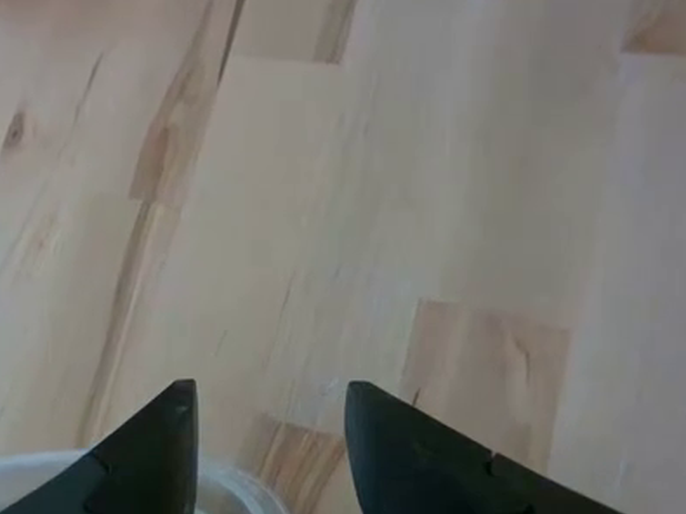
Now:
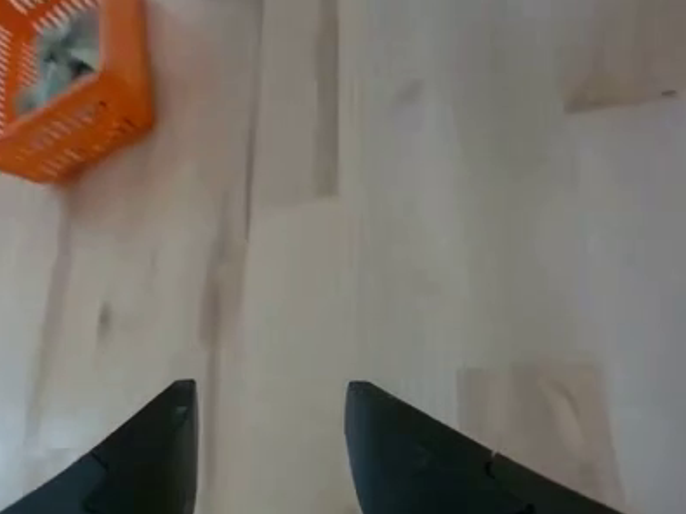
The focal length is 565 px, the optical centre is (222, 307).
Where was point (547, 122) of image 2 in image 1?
[600, 53]
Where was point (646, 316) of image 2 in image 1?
[630, 295]
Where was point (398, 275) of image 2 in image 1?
[385, 177]
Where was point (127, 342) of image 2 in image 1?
[39, 168]
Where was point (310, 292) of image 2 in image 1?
[278, 168]
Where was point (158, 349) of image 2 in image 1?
[78, 186]
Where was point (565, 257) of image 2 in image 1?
[569, 210]
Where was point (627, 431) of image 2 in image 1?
[573, 405]
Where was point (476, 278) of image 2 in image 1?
[470, 206]
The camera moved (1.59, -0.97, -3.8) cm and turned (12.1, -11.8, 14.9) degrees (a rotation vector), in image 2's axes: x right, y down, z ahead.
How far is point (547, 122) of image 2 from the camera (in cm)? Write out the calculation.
In image 1: (600, 53)
Lens distortion: small
Corrected for the turn = (600, 53) rotated by (-12.1, 11.8, -14.9) degrees = (674, 50)
Parallax in x = 674 - 547 = 127 px
Pixels from centre = 674 - 222 = 452 px
Depth = (focal length · move right - pixels from centre · move ahead) / parallax = (565 · 1.59 - 452 · (-3.8)) / 127 = (898.35 - (-1717.6)) / 127 = 2615.95 / 127 = 20.6 cm
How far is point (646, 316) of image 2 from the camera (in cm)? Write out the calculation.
In image 1: (630, 295)
Lens distortion: small
Corrected for the turn = (630, 295) rotated by (-12.1, 11.8, -14.9) degrees = (834, 281)
Parallax in x = 834 - 646 = 188 px
Pixels from centre = 834 - 222 = 612 px
Depth = (focal length · move right - pixels from centre · move ahead) / parallax = (565 · 1.59 - 612 · (-3.8)) / 188 = (898.35 - (-2325.6)) / 188 = 3223.95 / 188 = 17.1 cm
